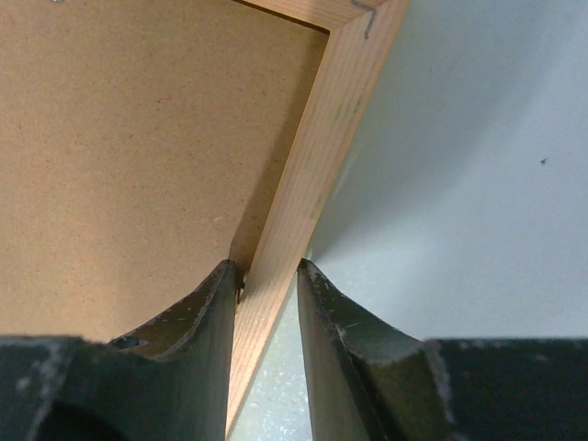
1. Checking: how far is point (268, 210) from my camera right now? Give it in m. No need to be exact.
That's 0.14 meters.
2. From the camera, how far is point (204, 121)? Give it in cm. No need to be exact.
Roughly 13 centimeters from the viewpoint.
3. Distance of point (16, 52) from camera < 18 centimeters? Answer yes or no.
yes
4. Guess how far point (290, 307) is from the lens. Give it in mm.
The camera is 166 millimeters from point (290, 307).
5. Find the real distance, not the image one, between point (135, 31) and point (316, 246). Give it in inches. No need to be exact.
About 4 inches apart.
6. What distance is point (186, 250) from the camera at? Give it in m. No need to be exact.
0.16 meters, roughly.
